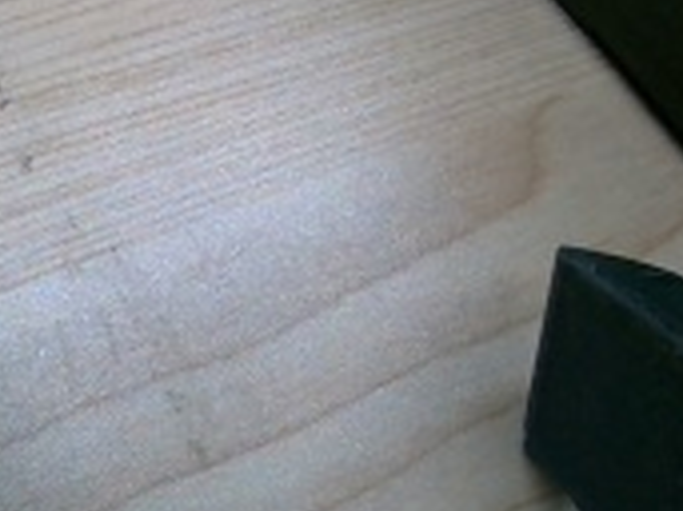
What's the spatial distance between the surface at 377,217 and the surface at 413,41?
I'd say 0.031 m.

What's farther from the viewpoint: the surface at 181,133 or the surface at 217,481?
I'd go with the surface at 181,133.

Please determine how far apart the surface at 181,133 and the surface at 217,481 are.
Roughly 0.049 m in a straight line.

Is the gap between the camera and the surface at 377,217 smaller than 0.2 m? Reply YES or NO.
YES.

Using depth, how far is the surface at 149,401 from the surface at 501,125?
Just about 0.063 m.

